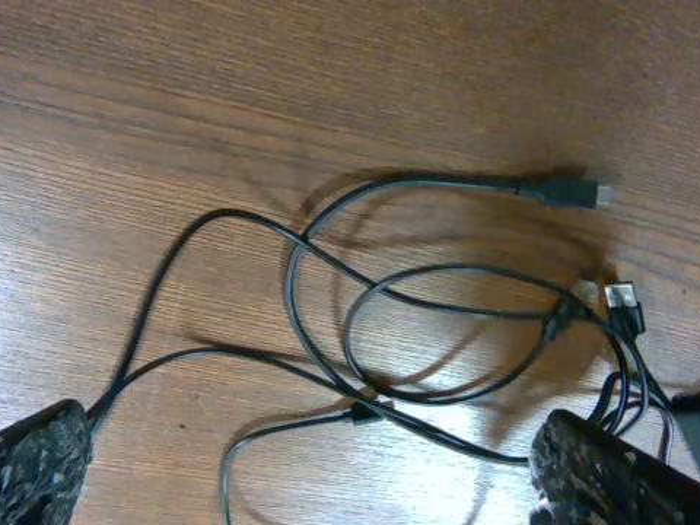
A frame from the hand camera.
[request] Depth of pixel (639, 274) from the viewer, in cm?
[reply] 24.4 cm
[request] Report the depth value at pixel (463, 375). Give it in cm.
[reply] 25.5 cm
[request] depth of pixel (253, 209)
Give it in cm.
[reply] 20.5 cm
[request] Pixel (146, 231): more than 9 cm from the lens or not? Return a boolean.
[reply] true
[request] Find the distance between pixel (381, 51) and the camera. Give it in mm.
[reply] 187 mm
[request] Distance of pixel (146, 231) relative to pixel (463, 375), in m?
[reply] 0.174 m
